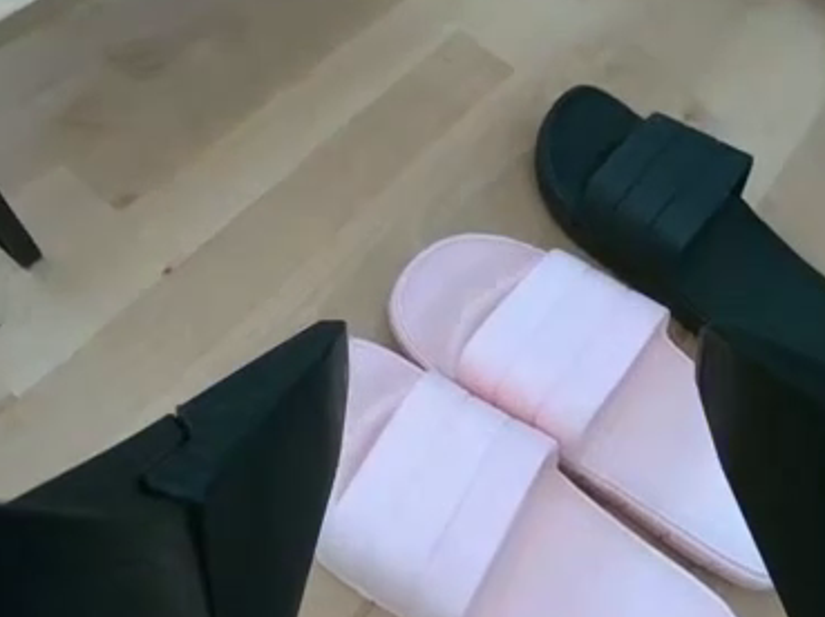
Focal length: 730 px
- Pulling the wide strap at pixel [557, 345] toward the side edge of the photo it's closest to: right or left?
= right
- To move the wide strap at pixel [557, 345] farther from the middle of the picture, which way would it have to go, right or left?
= right
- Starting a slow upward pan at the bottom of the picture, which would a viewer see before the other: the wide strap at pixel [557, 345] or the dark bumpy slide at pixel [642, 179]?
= the wide strap
